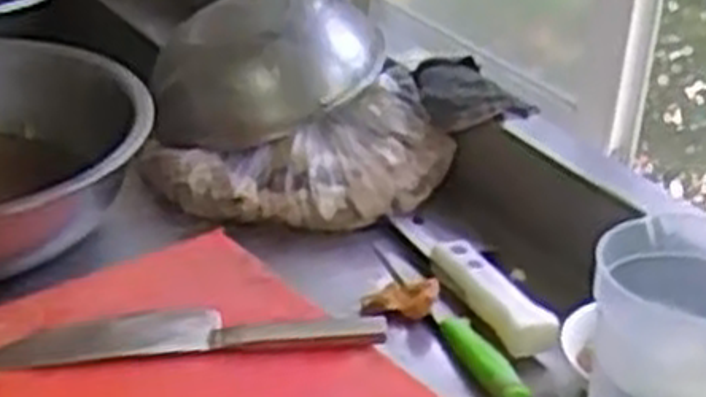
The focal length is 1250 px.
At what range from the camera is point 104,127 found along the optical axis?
1.35 meters

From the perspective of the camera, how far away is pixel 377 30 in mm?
1479

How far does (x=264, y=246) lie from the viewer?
1.26m

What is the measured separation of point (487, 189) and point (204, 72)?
0.35 meters

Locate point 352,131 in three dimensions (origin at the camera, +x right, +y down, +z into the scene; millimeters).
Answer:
(-1, -69, 1286)

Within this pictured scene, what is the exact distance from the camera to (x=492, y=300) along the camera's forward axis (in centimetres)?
111.2

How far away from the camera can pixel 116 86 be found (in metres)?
1.30

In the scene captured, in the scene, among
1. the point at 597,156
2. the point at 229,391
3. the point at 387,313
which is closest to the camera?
the point at 229,391

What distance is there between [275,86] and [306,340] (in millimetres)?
365

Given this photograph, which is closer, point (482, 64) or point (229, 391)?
point (229, 391)

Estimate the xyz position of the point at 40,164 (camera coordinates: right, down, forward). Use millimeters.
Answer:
(-341, -37, 1355)

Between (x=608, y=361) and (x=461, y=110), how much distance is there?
1.440 feet

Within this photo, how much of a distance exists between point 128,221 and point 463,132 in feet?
1.21

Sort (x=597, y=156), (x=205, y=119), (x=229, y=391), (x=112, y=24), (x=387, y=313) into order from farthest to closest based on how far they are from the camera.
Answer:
(x=112, y=24) > (x=205, y=119) > (x=597, y=156) > (x=387, y=313) > (x=229, y=391)

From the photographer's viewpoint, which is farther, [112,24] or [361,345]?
[112,24]

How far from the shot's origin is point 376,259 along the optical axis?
1.24m

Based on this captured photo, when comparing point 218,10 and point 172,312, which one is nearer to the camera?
point 172,312

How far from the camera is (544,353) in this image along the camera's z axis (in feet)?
3.50

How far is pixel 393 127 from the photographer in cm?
130.9

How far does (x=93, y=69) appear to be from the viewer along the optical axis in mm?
1323

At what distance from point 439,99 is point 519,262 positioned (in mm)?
195

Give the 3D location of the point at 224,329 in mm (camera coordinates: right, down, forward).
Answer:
(-108, 111, 1050)

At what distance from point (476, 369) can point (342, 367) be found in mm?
114
